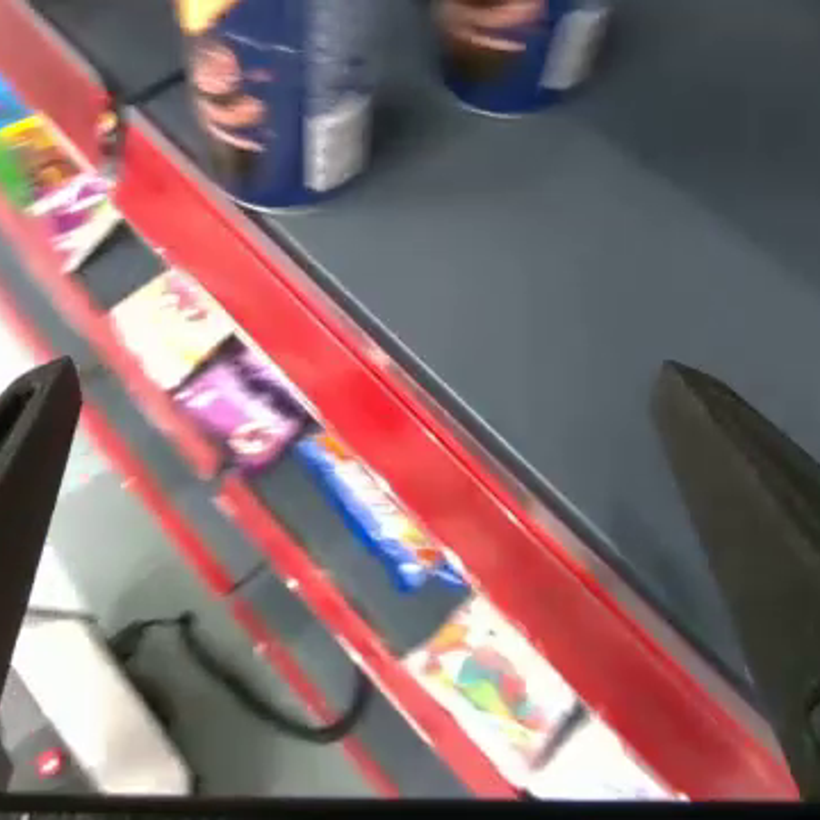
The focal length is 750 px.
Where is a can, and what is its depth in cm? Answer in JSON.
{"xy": [279, 67], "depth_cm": 22.0}
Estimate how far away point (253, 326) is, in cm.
29.8
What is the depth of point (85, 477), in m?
1.185
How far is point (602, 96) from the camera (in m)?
0.324
